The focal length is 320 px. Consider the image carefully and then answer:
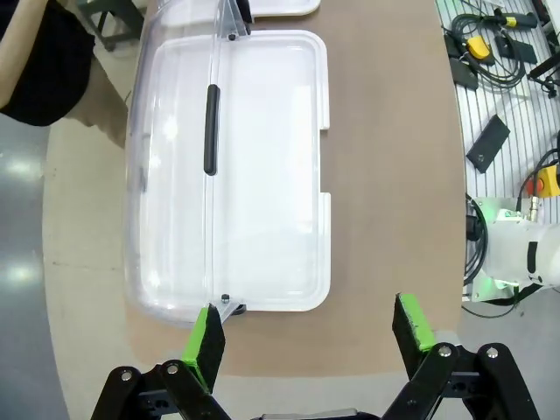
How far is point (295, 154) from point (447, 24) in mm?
592

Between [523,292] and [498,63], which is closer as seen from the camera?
[523,292]

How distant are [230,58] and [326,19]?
0.191 meters

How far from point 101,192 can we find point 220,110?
1212mm

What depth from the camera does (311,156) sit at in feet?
1.591

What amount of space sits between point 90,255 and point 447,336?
1561 mm

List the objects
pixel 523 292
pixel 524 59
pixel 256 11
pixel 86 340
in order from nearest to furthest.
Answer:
pixel 256 11, pixel 523 292, pixel 524 59, pixel 86 340

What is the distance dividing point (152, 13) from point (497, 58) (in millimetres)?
836

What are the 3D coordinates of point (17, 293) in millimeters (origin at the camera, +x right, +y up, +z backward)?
(-1617, -493, -1430)

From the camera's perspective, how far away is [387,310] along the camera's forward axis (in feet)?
1.592

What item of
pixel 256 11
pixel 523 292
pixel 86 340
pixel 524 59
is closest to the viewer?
pixel 256 11

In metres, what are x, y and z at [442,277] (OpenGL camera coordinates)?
(0.277, -0.109, -0.483)

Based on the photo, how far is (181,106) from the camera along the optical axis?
0.500m

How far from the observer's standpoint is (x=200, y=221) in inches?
19.44

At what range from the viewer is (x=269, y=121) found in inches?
19.36

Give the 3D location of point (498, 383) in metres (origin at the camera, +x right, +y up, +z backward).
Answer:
(0.068, -0.052, -0.071)

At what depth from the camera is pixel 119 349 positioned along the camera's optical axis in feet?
4.571

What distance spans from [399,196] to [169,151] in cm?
38.4

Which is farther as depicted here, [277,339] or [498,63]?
[498,63]

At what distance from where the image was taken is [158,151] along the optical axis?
49.7 centimetres

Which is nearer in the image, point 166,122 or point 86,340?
point 166,122

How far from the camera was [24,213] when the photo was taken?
4.705ft

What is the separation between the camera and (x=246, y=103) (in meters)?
0.495
